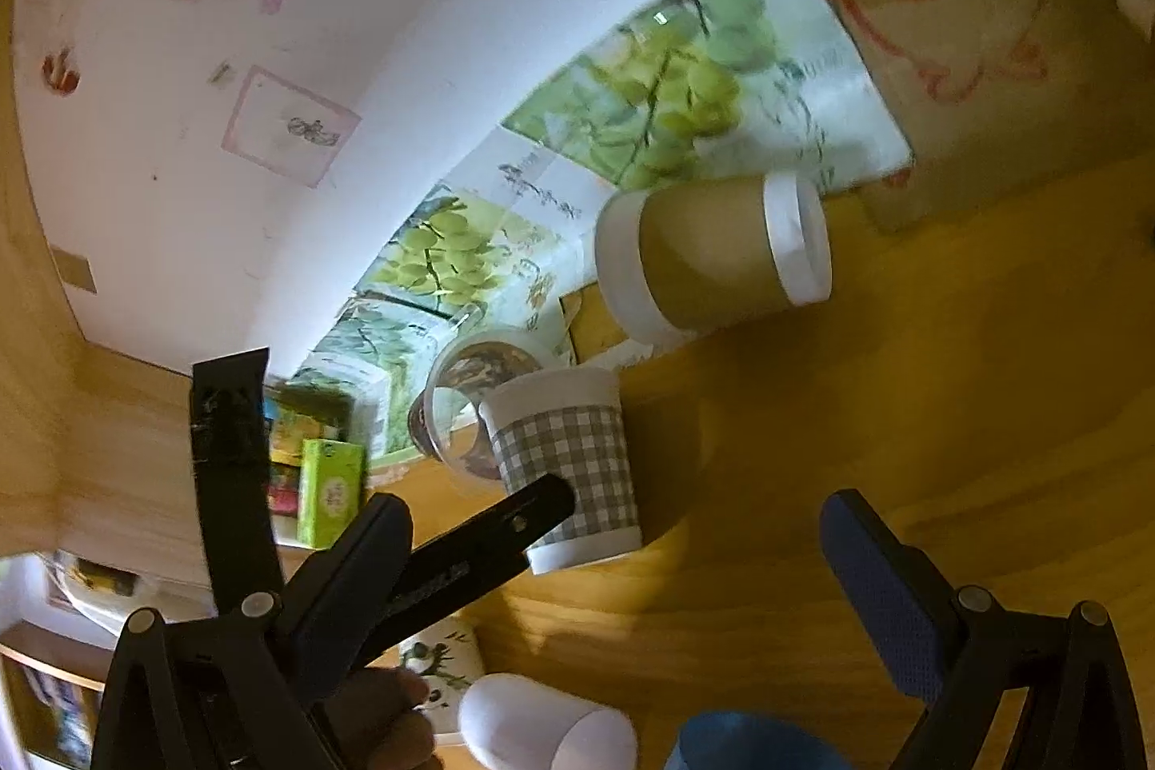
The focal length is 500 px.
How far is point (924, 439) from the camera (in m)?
0.15
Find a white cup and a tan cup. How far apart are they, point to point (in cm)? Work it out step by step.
White cup: at (568, 749), depth ≈ 15.7 cm
Tan cup: at (692, 259), depth ≈ 17.5 cm
Offset across the image ≈ 20.6 cm
Depth offset = 17.5 − 15.7 = 1.8 cm
Total distance = √(offset across the image² + depth offset²) = √(20.6² + 1.8²) = 20.7 cm
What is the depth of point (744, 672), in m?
0.17
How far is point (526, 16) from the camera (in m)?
0.16
